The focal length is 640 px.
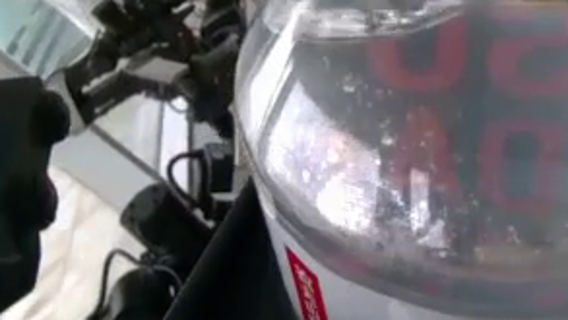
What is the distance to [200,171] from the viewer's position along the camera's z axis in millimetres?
671

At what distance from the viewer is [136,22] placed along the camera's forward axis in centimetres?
155.2

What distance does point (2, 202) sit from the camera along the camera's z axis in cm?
19.5

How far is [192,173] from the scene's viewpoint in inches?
26.59

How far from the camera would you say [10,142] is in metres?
0.22

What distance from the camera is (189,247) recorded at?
0.65 m
